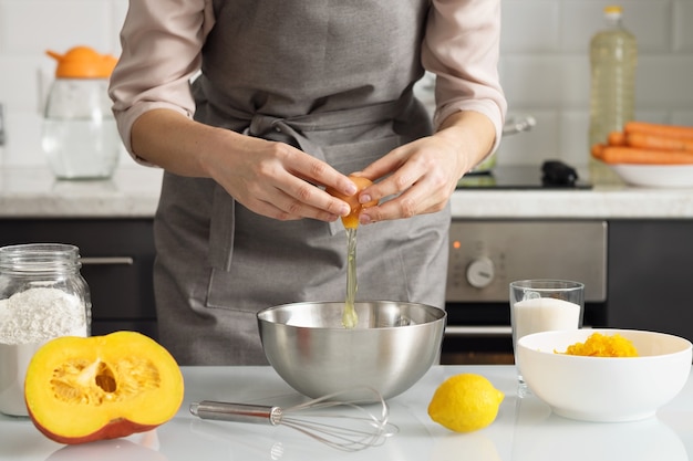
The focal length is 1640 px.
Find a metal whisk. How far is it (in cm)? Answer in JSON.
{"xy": [314, 419], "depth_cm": 166.0}
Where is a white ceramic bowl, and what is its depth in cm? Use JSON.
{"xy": [606, 375], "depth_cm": 161.1}
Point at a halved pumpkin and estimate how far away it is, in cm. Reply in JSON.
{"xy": [102, 387], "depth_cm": 160.2}
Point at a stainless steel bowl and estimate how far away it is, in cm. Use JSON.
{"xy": [351, 349], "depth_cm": 165.5}
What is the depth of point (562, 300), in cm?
177.9
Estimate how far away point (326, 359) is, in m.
1.66
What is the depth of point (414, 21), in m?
2.28
